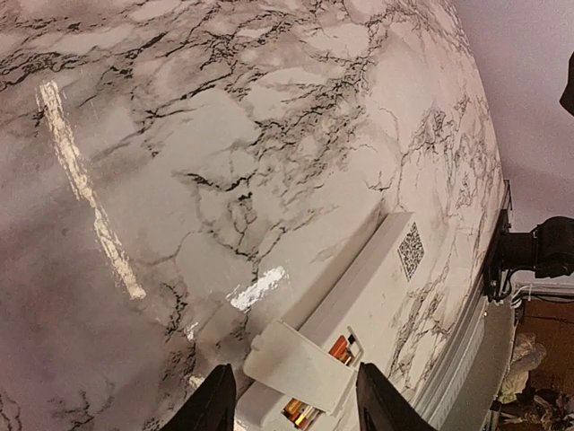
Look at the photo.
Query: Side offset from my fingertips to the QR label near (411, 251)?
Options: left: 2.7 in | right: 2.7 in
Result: right: 2.7 in
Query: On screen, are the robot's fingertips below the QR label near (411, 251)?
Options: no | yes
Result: yes
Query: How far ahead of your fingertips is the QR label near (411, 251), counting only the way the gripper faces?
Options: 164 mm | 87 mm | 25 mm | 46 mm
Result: 87 mm
